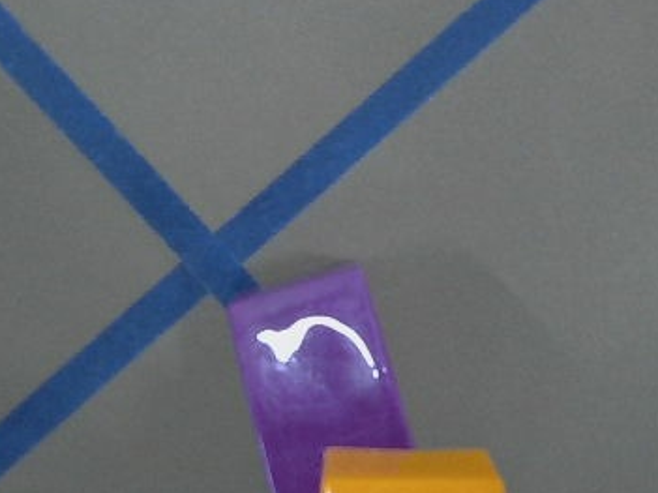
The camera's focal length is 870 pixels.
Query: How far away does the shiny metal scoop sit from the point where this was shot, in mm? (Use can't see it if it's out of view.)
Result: can't see it
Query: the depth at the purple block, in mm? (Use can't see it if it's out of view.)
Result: 191 millimeters
